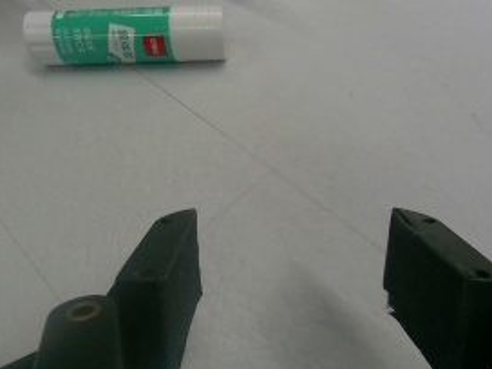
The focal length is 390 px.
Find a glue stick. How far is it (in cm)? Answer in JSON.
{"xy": [161, 33], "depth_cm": 18.7}
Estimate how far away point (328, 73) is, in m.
0.199
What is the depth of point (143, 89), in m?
0.195
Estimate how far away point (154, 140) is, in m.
0.176
